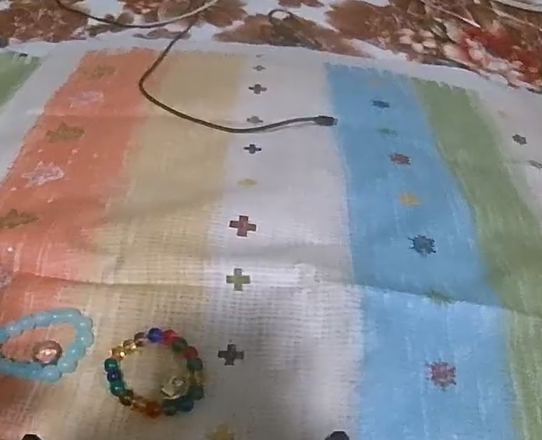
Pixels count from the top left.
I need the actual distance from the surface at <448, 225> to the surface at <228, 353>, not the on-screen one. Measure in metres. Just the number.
0.223
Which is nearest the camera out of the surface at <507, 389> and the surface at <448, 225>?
surface at <507, 389>
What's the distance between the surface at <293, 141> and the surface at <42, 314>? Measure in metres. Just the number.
0.280
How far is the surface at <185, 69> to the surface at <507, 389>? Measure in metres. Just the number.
0.486
